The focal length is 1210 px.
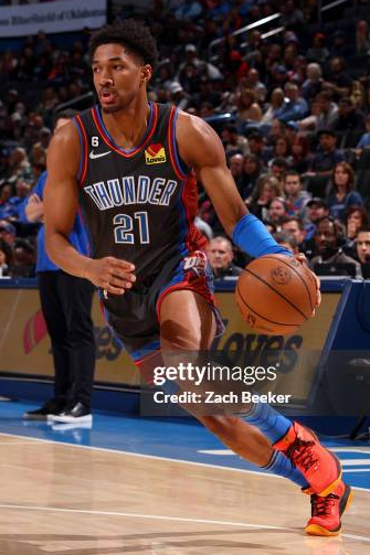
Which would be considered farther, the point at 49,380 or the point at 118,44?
the point at 49,380

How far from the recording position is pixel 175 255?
17.0ft

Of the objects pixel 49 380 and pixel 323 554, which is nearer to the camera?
pixel 323 554

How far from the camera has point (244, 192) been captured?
14529 mm

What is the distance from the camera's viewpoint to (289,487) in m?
6.67

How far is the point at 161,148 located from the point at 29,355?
675cm

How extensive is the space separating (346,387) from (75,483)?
2740mm

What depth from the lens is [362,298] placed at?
8.85 meters

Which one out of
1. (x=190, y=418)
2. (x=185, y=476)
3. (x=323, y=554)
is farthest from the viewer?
(x=190, y=418)

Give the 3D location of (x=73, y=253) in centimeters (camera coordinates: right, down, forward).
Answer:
(-47, -10, 510)

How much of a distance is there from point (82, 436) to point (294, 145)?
765 cm

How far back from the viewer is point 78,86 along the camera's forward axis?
78.4 ft

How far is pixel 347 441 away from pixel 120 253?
12.8 feet

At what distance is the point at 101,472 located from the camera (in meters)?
7.10

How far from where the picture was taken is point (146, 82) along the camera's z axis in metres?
5.41

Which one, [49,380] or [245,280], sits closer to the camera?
[245,280]

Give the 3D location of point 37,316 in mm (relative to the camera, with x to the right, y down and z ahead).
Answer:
(-1416, 370, 11628)

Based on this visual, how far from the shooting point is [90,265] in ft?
15.9

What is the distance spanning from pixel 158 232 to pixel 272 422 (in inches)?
37.0

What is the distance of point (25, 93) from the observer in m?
25.6

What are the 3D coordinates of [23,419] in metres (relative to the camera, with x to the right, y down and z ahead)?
(-1.33, 1.18, 10.05)

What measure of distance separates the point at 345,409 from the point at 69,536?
13.2 feet

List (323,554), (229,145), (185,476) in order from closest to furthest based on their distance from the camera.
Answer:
1. (323,554)
2. (185,476)
3. (229,145)
